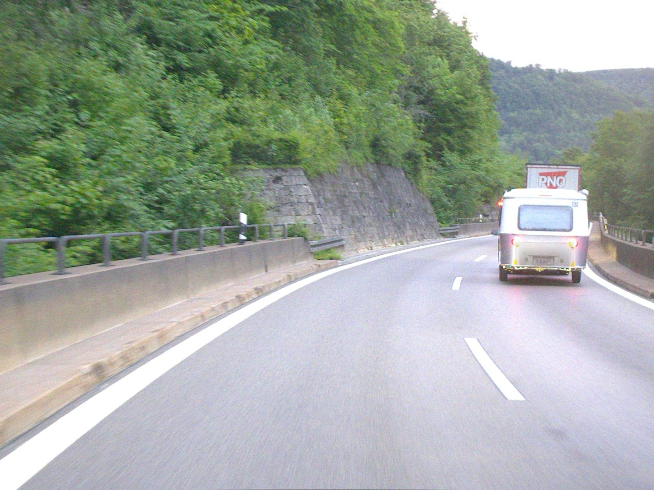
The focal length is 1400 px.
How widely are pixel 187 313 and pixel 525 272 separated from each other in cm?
1576

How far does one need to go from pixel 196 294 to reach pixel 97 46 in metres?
24.0

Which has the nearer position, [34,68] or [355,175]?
[34,68]

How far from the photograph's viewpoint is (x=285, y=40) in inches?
2334

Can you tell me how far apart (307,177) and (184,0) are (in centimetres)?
863

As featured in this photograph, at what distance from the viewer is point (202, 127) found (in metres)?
42.3

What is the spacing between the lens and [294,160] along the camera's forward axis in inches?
1839

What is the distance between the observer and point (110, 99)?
1456 inches

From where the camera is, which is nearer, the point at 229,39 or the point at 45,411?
the point at 45,411

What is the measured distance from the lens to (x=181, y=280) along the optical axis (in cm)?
2085

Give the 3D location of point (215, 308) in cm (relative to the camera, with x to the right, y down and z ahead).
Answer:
(-164, 92, 2051)

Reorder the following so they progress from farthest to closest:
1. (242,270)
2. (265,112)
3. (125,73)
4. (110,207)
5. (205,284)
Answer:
(265,112)
(125,73)
(110,207)
(242,270)
(205,284)

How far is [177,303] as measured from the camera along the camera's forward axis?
2038 centimetres

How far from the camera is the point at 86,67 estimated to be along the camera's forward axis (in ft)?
131

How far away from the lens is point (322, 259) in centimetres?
4012

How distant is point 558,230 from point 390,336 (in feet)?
45.7

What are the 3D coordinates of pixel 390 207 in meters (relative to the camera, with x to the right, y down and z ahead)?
(2.84, -1.67, 62.39)

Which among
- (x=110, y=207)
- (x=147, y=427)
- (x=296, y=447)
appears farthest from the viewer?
(x=110, y=207)

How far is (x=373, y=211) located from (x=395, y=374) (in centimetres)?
4351

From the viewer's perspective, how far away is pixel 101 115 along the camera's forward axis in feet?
116

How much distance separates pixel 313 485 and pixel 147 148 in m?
27.4

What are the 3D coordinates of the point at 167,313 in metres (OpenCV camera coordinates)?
(-2.22, 0.95, 19.52)

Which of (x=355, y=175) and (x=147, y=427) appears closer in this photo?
(x=147, y=427)
